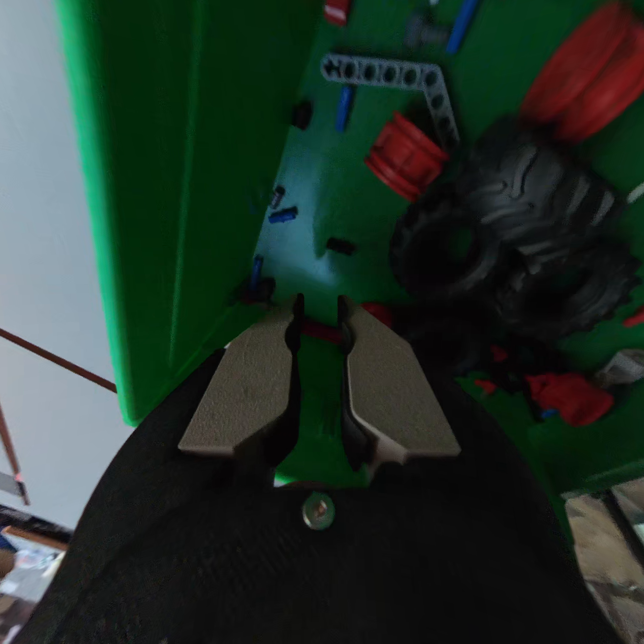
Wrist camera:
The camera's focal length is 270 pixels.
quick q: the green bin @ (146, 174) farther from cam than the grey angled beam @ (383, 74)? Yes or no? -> no
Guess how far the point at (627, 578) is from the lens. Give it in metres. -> approx. 2.387 metres
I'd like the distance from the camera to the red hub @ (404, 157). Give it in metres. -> approx. 0.108 metres
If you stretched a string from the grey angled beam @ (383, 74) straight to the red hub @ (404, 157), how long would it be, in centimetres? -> approx. 3.4 centimetres
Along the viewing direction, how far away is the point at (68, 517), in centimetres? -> approx. 86.0 centimetres
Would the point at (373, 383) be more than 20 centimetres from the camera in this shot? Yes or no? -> no
